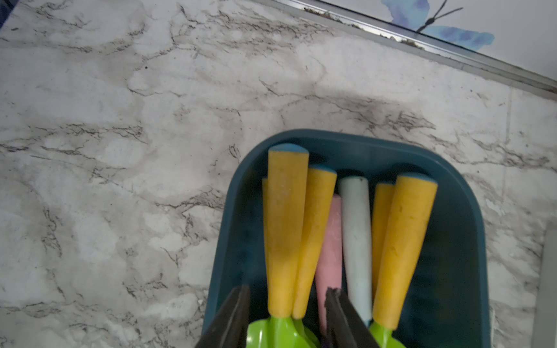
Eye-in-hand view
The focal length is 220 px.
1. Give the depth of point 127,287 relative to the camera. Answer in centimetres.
It's roughly 18.3 centimetres from the lens.
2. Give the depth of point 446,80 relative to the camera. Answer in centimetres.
It's roughly 22.9 centimetres from the lens.
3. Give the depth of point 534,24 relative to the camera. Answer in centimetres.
It's roughly 21.2 centimetres from the lens.
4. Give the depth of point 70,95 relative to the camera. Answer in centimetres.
It's roughly 21.2 centimetres from the lens.
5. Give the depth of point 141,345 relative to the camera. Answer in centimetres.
It's roughly 17.5 centimetres from the lens.
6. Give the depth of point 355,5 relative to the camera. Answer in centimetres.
It's roughly 24.8 centimetres from the lens.
